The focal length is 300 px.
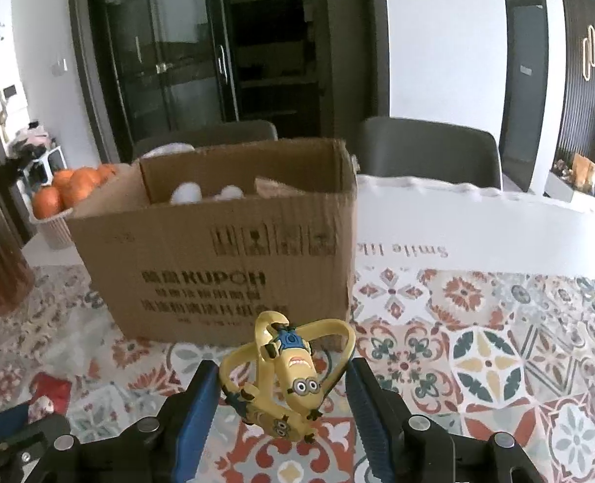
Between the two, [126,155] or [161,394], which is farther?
[126,155]

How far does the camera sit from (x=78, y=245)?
0.689ft

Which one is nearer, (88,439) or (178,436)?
(178,436)

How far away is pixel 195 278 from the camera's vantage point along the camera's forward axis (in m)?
0.219

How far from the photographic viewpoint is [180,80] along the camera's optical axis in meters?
1.340

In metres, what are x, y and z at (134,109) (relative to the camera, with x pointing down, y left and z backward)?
(-0.795, 0.904, -1.430)

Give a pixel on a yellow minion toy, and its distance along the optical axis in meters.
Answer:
(286, 377), 0.096 meters

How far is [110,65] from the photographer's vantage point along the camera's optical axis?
1.253 metres

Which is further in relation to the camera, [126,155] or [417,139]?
[126,155]

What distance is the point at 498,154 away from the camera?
617 mm

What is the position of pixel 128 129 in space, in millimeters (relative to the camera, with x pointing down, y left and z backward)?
(-695, 961, -1487)

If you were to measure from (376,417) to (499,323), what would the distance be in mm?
285

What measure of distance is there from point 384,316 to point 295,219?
169 mm

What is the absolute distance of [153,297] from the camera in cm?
23.6

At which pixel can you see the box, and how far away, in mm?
[223,254], 204 mm

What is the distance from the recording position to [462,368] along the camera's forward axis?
0.767ft

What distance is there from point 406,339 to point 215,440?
0.197 metres

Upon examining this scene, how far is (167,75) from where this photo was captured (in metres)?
1.325

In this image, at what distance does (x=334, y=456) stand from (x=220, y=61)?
156.7 cm
